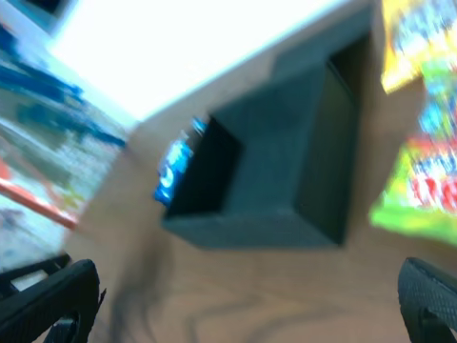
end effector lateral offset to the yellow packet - Right 0.195 meters.
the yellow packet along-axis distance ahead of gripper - 0.275 meters.
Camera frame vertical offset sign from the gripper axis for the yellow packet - Up.
